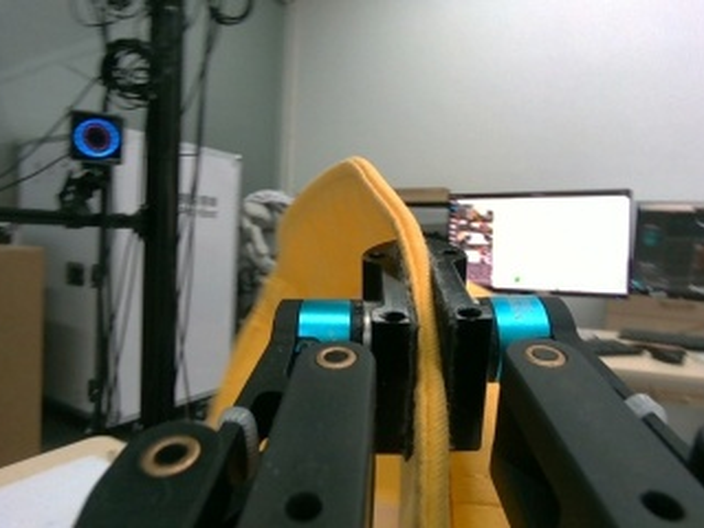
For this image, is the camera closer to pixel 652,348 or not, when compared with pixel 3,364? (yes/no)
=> Yes
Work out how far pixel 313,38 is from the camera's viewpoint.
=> About 3.81 metres
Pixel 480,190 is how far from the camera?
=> About 3.21 metres
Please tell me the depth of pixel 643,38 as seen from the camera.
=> About 2.68 metres
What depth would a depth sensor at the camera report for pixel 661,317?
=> About 2.22 metres
